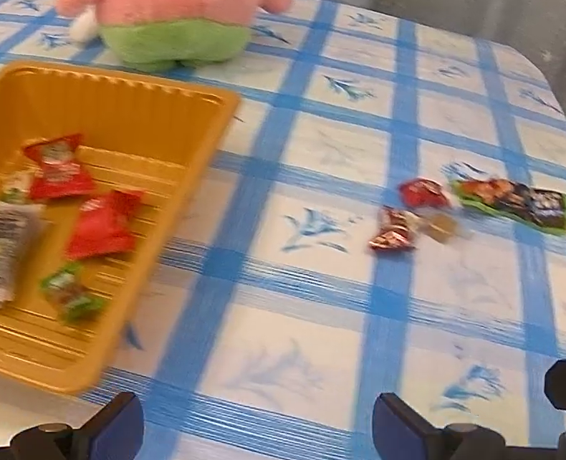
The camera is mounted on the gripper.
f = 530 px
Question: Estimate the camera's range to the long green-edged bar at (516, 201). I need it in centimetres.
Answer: 42 cm

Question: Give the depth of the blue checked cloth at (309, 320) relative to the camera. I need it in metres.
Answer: 0.33 m

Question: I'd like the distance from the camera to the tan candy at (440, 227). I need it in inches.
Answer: 16 in

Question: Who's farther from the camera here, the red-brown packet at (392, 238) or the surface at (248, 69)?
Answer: The surface at (248, 69)

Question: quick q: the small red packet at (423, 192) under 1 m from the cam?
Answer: Yes

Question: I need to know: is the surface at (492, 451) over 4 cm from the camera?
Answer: Yes

